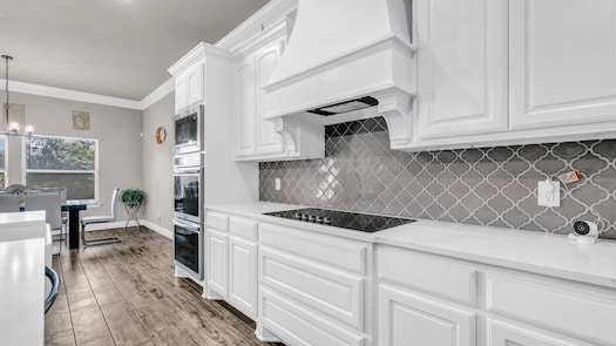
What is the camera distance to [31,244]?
46.7 inches

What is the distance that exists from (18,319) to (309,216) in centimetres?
152

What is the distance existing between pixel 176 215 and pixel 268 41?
212cm

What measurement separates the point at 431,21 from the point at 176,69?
2894 millimetres

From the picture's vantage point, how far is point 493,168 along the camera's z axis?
1.67 metres

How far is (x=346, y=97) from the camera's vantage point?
1729mm

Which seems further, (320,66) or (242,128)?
(242,128)

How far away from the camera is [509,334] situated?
1080mm

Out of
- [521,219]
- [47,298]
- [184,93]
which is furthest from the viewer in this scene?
[184,93]

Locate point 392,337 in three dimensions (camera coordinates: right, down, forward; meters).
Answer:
(0.40, 0.79, 1.40)

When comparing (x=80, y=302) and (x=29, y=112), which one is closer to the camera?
(x=80, y=302)

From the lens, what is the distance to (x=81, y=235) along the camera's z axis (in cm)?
516

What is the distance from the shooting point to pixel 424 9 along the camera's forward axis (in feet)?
5.28

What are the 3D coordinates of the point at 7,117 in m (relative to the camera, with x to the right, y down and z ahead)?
(-4.51, -0.82, 4.35)

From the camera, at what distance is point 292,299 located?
1.88 m

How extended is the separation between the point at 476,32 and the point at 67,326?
3358 mm

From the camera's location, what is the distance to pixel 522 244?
1.29 meters

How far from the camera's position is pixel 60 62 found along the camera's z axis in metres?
4.30

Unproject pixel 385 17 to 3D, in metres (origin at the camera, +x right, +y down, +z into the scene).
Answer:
(0.40, -0.81, 1.60)

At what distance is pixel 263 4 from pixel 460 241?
2.73 m

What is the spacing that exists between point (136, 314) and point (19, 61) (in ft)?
14.1

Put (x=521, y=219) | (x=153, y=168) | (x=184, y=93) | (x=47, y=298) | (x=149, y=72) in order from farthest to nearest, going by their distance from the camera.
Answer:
(x=153, y=168), (x=149, y=72), (x=184, y=93), (x=521, y=219), (x=47, y=298)
